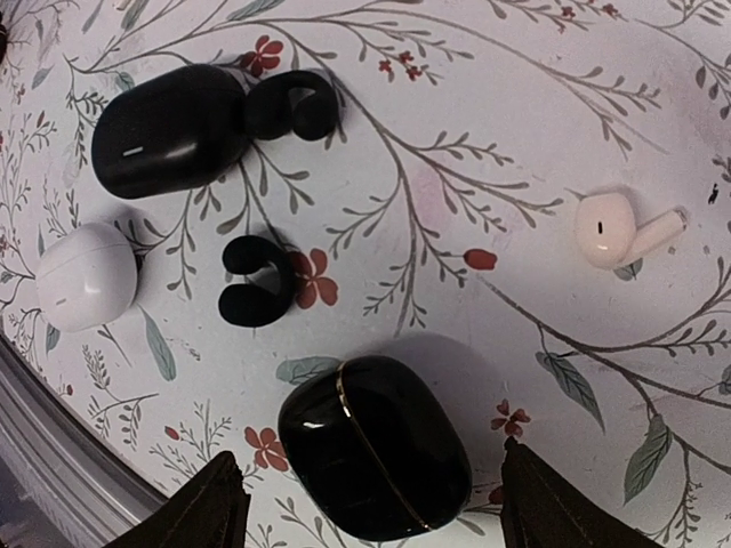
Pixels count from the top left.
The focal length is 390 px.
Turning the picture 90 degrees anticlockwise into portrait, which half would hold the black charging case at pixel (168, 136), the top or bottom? Bottom
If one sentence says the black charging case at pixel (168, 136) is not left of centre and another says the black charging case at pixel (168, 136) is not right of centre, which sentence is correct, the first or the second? The second
